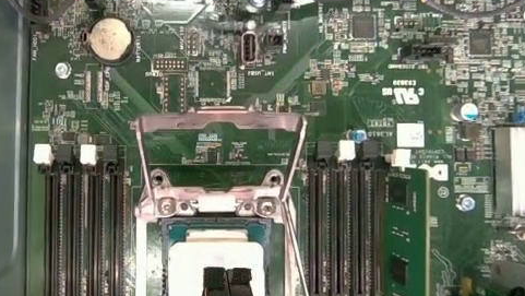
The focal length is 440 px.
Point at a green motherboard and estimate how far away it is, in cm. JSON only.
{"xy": [400, 87], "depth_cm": 21.0}
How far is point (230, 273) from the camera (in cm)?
15.5
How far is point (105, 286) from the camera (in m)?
0.203
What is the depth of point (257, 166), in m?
0.208
